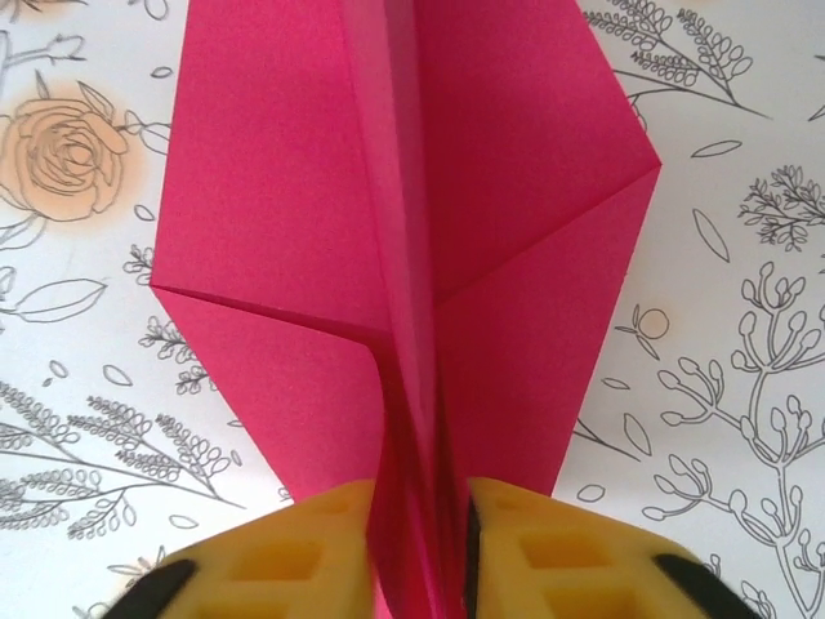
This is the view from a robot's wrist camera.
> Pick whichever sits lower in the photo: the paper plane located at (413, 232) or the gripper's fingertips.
The gripper's fingertips.
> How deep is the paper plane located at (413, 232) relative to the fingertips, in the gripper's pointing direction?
2.8cm.
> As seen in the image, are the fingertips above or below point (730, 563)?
Above.
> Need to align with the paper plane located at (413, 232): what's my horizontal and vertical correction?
0.2cm to the left; 4.3cm up.
